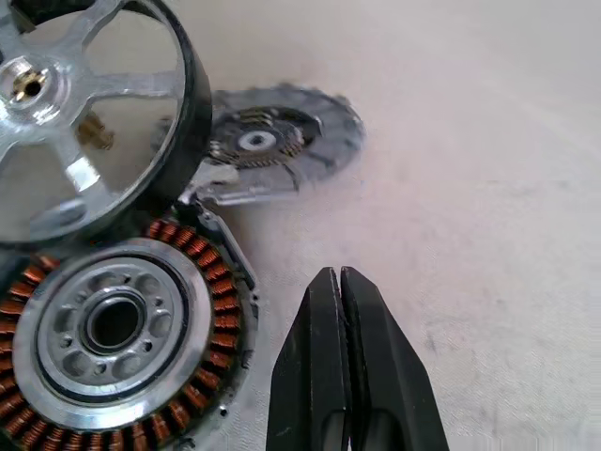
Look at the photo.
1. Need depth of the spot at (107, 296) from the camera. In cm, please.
~12.5 centimeters
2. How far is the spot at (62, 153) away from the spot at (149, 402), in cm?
~8.5 centimeters
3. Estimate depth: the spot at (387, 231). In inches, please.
~6.5 inches
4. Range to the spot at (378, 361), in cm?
~6.6 centimeters
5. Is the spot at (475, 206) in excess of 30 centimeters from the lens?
no
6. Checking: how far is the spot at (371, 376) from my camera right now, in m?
~0.063 meters
